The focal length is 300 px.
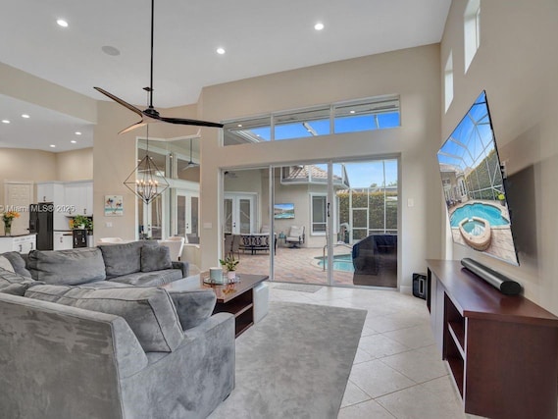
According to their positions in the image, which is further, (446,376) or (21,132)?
(21,132)

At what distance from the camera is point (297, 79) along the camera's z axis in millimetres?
5645

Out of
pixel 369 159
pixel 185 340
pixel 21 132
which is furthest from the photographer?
pixel 21 132

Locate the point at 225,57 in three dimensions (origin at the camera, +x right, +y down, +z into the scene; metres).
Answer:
(-0.96, -2.68, 5.17)

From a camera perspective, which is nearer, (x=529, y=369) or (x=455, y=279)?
(x=529, y=369)

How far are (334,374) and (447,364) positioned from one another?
1002 millimetres

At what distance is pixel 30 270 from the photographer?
3260mm

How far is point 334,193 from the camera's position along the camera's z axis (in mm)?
5439

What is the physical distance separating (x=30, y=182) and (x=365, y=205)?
10.0 metres

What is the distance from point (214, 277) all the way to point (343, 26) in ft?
13.1

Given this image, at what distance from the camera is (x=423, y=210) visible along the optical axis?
16.0 feet

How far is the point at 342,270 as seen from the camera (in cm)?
560

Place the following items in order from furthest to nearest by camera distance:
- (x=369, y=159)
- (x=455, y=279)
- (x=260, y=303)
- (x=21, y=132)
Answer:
1. (x=21, y=132)
2. (x=369, y=159)
3. (x=260, y=303)
4. (x=455, y=279)

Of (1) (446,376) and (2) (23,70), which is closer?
(1) (446,376)

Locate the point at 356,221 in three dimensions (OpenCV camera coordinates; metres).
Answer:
(1.37, 0.21, 5.33)

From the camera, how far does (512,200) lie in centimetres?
225

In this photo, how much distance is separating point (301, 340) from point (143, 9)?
455 cm

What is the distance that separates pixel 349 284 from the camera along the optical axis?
537 centimetres

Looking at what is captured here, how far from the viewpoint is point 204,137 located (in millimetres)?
6307

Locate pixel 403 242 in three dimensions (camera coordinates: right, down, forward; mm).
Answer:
(2038, 548, 4956)

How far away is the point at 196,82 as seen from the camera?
6.11m

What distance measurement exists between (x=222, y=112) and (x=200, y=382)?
544 centimetres

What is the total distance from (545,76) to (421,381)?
2.24 meters
